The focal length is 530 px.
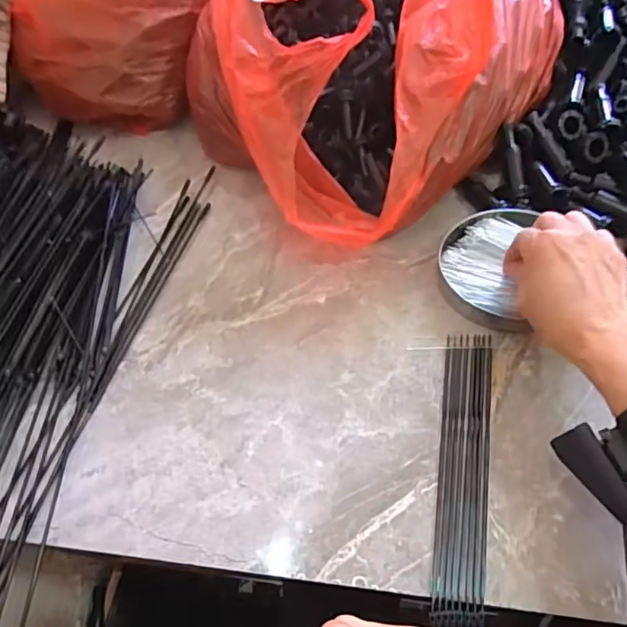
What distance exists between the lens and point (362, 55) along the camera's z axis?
20.81 inches

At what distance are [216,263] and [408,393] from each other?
0.220m

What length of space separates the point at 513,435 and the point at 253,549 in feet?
0.733

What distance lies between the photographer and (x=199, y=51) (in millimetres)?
553

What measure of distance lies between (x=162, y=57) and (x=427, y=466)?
1.513ft

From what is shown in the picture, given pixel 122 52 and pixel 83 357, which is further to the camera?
pixel 122 52

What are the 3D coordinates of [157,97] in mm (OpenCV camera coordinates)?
(-153, -204, 576)

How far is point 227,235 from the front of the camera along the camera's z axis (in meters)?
0.539

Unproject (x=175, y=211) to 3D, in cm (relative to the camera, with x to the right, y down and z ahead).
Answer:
(-13.4, -9.2, 54.9)

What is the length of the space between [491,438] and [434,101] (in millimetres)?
280

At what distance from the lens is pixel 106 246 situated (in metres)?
0.520

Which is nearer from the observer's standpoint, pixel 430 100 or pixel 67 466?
pixel 67 466

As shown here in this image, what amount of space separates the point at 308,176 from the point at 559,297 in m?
0.242

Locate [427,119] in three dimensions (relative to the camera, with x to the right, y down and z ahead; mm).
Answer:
(94, -153, 469)

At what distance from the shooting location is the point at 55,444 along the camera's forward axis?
430mm

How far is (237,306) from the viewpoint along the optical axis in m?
0.496

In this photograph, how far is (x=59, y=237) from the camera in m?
0.508

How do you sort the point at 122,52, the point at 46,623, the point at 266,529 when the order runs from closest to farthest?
the point at 266,529
the point at 122,52
the point at 46,623

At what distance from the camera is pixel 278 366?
1.513ft

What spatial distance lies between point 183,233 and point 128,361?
0.460 ft

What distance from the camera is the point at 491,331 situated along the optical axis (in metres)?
0.462

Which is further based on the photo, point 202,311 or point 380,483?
point 202,311

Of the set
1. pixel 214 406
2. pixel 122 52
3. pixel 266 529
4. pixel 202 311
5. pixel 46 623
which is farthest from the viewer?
pixel 46 623
